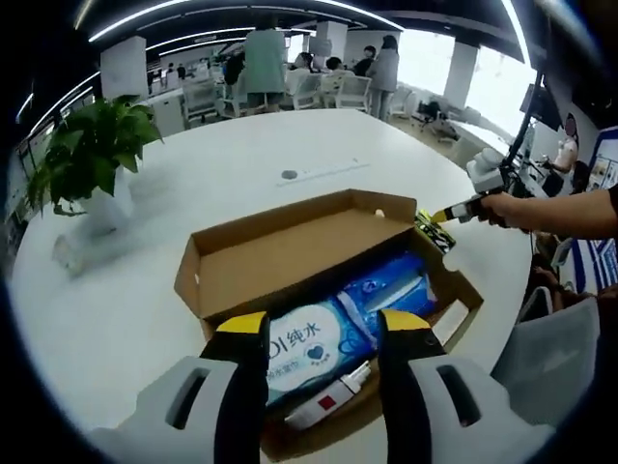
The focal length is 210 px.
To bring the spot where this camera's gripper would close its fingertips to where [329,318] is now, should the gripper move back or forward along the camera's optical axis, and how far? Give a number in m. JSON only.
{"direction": "forward", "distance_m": 0.069}

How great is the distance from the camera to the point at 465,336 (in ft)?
0.757

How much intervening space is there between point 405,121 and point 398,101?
91.8cm

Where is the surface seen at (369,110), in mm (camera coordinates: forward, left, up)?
(2774, -797, 1768)

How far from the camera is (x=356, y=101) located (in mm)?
2598

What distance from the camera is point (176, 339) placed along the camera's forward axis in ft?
0.650

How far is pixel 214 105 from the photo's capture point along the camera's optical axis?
236.5 cm

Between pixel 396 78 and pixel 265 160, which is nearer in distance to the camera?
pixel 265 160

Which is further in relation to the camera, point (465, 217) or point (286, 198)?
point (286, 198)

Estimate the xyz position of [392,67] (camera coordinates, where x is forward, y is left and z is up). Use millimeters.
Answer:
(2186, -1084, 2287)

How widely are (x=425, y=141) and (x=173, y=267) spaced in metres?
4.006

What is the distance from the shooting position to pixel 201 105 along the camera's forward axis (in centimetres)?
227.4

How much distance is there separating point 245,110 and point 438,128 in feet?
12.796

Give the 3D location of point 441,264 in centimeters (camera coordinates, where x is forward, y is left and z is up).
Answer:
(23.8, -16.8, -5.4)

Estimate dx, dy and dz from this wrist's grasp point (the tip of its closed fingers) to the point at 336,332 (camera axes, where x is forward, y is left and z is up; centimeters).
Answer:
(5.9, -2.1, -5.7)

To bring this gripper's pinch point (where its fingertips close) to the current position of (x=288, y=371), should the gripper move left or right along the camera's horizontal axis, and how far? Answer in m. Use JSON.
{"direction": "left", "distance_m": 0.025}

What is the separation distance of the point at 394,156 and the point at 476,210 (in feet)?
1.317

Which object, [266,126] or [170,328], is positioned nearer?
[170,328]

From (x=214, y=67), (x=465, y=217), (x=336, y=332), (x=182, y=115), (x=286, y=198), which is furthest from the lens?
(x=214, y=67)

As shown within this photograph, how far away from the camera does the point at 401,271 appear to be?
0.827 feet

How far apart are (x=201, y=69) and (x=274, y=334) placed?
6211 mm

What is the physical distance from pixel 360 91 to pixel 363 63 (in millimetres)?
545

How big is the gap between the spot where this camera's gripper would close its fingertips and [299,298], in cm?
9.4

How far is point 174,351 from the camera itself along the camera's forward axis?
0.185 m

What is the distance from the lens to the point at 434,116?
3.521m

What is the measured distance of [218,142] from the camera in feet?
2.010

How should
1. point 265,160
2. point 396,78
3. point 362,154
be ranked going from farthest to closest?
point 396,78
point 362,154
point 265,160
